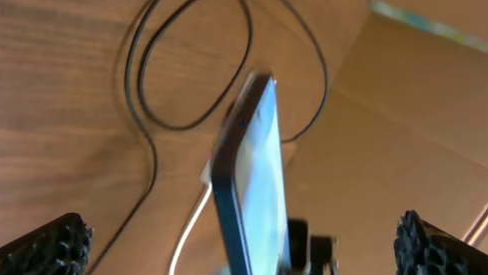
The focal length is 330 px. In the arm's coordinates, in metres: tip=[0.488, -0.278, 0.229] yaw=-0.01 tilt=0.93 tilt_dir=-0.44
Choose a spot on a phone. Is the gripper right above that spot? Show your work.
Phone: pixel (251, 176)
Where the gripper would land: (234, 224)
Gap right in the picture ≈ 0.015 m
Gap up in the picture ≈ 0.002 m
Picture right, in the arm's axes = (cos(yaw), sin(yaw)) = (cos(-0.01), sin(-0.01)) = (1.000, -0.010)
Picture up, in the arm's axes = (-sin(yaw), cos(yaw)) = (0.010, 1.000)
Move = gap right · picture right + gap up · picture up = 0.015 · (1.000, -0.010) + 0.002 · (0.010, 1.000) = (0.015, 0.002) m
Goal = tip + move = (0.488, -0.278) + (0.015, 0.002) = (0.503, -0.276) m
Length of the move = √(0.015² + 0.002²) = 0.015 m
Lined up (within 0.02 m)? 0.015 < 0.02, so yes
